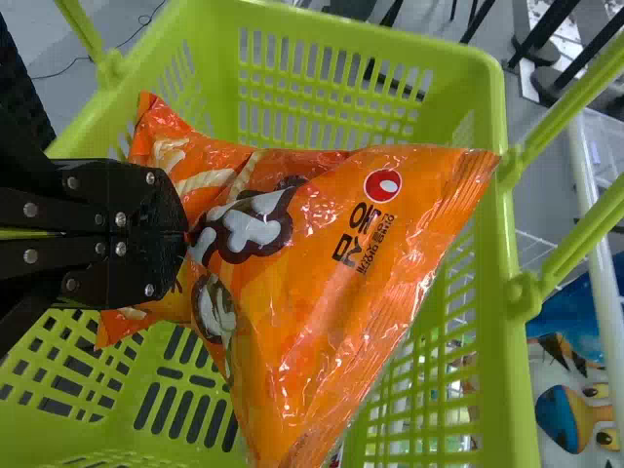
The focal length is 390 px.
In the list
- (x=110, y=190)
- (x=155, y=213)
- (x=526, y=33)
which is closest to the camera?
(x=110, y=190)

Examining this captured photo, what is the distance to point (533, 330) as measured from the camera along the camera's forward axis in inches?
16.51

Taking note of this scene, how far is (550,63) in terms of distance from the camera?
2.285 metres

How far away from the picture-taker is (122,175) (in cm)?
12.7

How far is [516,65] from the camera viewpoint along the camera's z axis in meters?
2.214

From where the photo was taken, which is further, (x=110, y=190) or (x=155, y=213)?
(x=155, y=213)

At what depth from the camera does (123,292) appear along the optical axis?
12.8 centimetres

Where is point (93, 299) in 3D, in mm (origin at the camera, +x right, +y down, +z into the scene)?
(-67, 21, 115)

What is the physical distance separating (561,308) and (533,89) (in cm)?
216.7

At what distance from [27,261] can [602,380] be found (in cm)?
42.2

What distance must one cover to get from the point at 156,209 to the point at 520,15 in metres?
3.165

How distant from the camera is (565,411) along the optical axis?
13.60 inches

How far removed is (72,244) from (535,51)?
110.17 inches

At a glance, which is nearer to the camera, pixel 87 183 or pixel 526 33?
pixel 87 183

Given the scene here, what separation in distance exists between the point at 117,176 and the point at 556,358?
0.416 meters

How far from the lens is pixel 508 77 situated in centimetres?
214.4

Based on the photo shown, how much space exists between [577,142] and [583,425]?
242 millimetres

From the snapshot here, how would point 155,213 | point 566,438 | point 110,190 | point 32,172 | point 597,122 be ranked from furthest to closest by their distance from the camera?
point 597,122 → point 566,438 → point 155,213 → point 110,190 → point 32,172

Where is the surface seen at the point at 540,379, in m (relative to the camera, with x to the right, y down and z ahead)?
(0.220, 0.146, 0.374)

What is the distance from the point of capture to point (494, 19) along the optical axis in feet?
8.061

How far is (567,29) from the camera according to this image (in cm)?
263.2

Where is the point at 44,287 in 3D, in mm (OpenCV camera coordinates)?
(-73, 15, 102)
